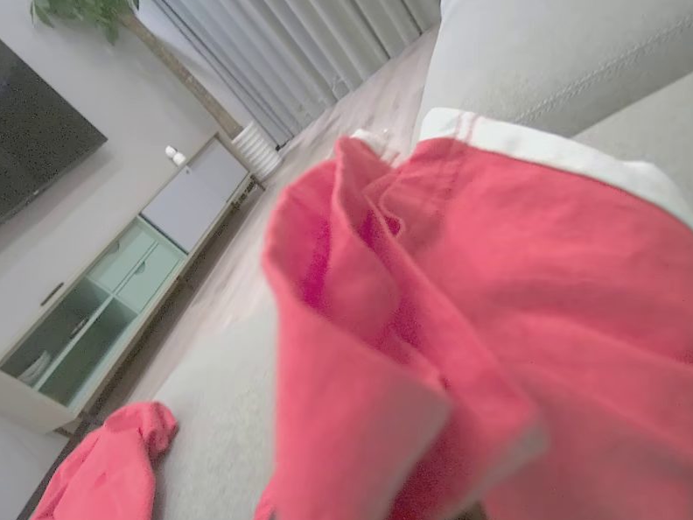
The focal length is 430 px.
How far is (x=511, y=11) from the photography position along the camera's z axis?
65.3 centimetres

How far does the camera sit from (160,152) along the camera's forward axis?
10.528 ft

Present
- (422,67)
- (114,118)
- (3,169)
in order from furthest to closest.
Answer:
(114,118)
(422,67)
(3,169)

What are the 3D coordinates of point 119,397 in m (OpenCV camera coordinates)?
(-1.097, 0.663, 2.083)

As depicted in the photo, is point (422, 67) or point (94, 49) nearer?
point (422, 67)

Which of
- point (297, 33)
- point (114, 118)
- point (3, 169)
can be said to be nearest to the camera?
point (3, 169)

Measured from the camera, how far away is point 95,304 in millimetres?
2126

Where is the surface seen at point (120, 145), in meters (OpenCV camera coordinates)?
(-1.464, -0.734, 2.973)

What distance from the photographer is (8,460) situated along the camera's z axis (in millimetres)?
1813

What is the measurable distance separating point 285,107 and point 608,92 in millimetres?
3907

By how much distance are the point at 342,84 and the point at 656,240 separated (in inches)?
157.54

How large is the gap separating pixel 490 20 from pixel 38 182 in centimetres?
246.5

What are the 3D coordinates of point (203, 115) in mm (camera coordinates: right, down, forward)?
(-1127, -1131, 3628)

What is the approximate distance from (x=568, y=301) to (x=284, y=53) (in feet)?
13.394

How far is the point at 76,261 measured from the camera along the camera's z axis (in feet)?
7.970

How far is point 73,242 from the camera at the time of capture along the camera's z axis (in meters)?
2.463

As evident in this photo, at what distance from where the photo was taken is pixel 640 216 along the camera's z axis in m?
0.122

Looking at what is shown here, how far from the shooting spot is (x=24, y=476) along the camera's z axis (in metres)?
1.831

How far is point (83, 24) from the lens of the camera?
3151 mm

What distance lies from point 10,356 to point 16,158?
111.1cm

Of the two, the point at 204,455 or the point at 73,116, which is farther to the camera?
the point at 73,116

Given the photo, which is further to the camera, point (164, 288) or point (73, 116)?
point (73, 116)

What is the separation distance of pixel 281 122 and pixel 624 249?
14.071ft
